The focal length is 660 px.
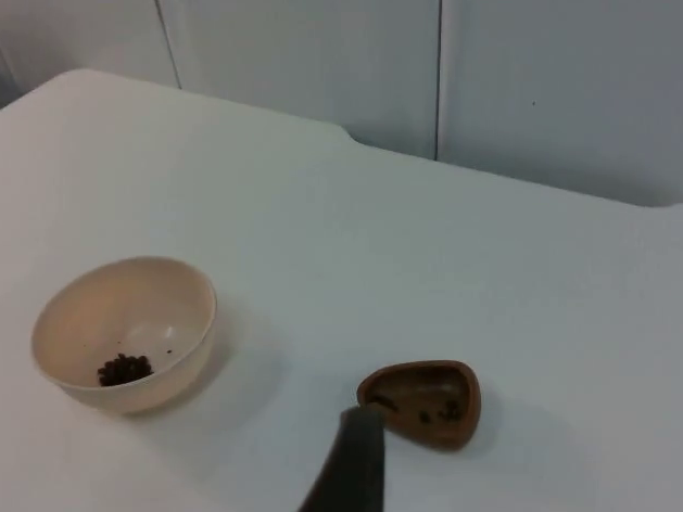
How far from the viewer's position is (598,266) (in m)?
0.63

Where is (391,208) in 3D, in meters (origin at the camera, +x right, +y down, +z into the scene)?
(0.055, -0.052, 0.727)

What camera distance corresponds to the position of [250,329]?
23.79 inches

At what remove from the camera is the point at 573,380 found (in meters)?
0.54

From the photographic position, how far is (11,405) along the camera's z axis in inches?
22.01

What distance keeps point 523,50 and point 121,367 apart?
1.618 feet

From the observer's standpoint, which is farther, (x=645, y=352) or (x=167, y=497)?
(x=645, y=352)

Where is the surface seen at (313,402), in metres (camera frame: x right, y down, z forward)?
(-0.023, 0.120, 0.537)

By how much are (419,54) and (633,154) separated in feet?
0.82

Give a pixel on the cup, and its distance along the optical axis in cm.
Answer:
(428, 437), 48.4 cm

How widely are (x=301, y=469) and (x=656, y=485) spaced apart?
0.826ft

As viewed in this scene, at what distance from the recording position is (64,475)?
0.50 meters

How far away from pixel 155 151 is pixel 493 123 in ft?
1.38

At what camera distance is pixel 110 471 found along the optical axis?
0.50 meters

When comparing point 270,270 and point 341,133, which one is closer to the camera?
point 270,270

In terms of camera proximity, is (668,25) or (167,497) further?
(668,25)

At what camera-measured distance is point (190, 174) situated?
807mm

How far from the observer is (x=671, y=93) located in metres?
0.64
